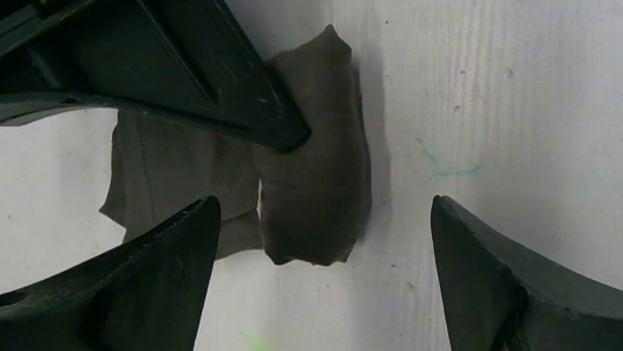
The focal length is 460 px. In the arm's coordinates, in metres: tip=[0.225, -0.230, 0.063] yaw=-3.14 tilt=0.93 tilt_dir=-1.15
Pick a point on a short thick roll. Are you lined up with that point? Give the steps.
Short thick roll: pixel (316, 176)
Spot straight below the gripper: (391, 183)
Error right in the image ≈ -0.018 m
Error up in the image ≈ 0.005 m
Image right, in the arm's axes = (cos(yaw), sin(yaw)) = (cos(-3.14), sin(-3.14)) = (-1.000, -0.002)
Image up, in the arm's axes = (-sin(yaw), cos(yaw)) = (0.002, -1.000)
Move = error right × image right + error up × image up = -0.018 × (-1.000, -0.002) + 0.005 × (0.002, -1.000) = (0.018, -0.005) m
Target = tip + move = (0.225, -0.230) + (0.018, -0.005) = (0.243, -0.235) m
Length of the move = √(0.018² + (-0.005)²) = 0.019 m
Lined up (within 0.02 m)? 0.019 < 0.02, so yes
